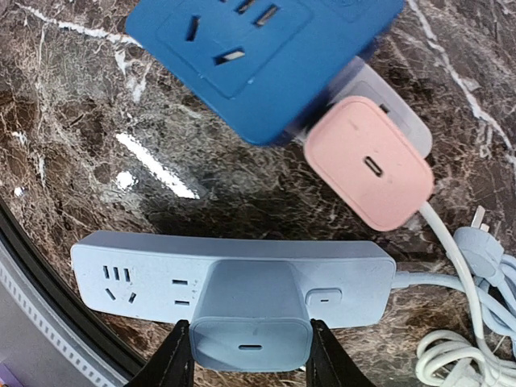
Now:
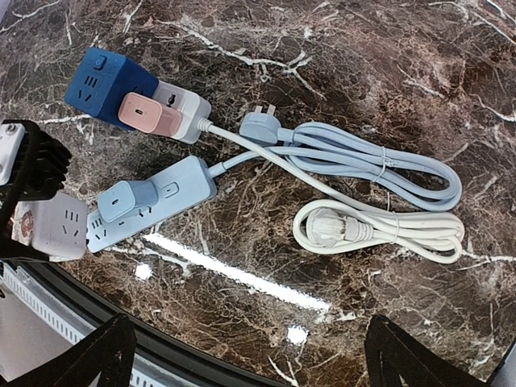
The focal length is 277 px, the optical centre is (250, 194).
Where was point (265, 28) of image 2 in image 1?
[509, 71]
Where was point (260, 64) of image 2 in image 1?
[487, 124]
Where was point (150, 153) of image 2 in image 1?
[256, 177]
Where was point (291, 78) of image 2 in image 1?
[509, 171]
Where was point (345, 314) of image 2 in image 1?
out of view
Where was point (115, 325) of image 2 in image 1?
on the gripper
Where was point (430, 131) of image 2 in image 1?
out of view
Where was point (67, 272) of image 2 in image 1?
[53, 269]
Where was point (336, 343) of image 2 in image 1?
out of view
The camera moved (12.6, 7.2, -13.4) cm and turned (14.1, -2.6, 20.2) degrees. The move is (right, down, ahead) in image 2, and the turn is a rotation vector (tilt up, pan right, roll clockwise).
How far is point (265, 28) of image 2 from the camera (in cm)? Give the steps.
Match in image 1: (509, 71)
Lens distortion: too large to triangulate
Depth ≈ 26.3 cm
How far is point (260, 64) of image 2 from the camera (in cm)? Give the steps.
Match in image 1: (487, 124)
Lens distortion: too large to triangulate
Depth ≈ 26.6 cm
